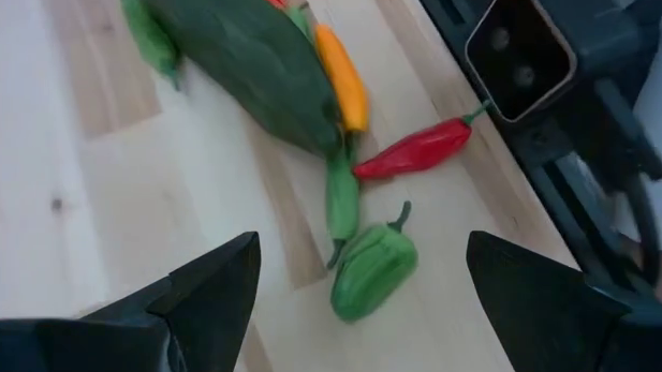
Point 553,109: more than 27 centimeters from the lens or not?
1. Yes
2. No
2. No
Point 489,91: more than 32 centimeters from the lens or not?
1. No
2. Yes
1. No
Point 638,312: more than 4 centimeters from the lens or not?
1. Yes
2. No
1. Yes
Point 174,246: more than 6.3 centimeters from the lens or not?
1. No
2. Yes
2. Yes
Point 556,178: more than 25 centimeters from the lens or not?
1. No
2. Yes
1. No
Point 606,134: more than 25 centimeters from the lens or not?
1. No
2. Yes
1. No
